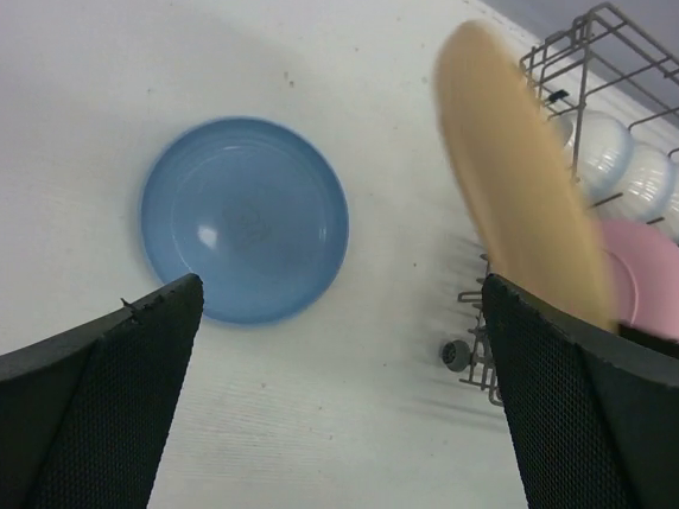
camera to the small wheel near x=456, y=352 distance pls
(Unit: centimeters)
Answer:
51.2 cm
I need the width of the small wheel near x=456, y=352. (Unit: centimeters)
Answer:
3.5 cm
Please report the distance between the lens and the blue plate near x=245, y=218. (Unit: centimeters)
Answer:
45.0 cm
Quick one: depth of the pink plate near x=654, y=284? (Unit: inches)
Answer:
15.6 in
